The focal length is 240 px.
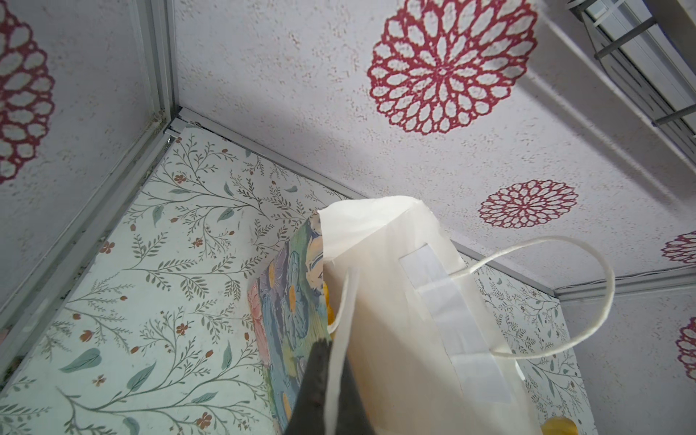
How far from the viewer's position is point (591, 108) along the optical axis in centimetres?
35.3

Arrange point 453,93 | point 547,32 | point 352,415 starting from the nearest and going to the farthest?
point 352,415, point 547,32, point 453,93

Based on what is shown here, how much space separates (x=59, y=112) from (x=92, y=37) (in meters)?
0.091

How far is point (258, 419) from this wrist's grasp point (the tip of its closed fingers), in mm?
319

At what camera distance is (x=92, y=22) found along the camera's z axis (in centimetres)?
27.3

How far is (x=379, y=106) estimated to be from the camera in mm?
406

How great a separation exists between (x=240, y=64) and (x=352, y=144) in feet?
0.754

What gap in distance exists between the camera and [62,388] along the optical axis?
26.0 centimetres

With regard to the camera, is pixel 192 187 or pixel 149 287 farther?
pixel 192 187

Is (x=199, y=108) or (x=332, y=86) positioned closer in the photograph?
(x=332, y=86)

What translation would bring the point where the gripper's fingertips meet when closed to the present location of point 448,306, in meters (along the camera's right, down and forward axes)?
(0.110, 0.027, 0.126)

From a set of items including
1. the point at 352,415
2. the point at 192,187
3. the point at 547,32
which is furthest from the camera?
the point at 192,187

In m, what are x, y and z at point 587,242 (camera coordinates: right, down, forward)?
(0.639, 0.063, 0.596)

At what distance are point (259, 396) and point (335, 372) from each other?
13.04 inches

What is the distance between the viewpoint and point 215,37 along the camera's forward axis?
0.364 m

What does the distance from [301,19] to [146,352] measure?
447 mm

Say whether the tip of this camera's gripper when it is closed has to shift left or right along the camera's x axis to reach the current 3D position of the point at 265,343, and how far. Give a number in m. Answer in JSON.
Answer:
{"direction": "left", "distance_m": 0.074}

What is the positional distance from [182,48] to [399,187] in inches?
18.57

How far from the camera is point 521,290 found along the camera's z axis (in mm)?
694

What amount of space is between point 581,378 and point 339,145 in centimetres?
87.6

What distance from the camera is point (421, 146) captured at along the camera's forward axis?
457 mm

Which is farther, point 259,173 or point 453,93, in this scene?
point 259,173

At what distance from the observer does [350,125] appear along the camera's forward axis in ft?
1.461

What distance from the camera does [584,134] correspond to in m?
0.385

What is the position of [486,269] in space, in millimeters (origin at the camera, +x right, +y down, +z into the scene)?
(433, 137, 660)

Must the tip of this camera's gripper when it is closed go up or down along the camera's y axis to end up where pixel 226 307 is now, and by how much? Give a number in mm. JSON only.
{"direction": "down", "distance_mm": 75}

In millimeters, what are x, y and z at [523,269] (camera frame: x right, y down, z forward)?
(599, 154, 737)
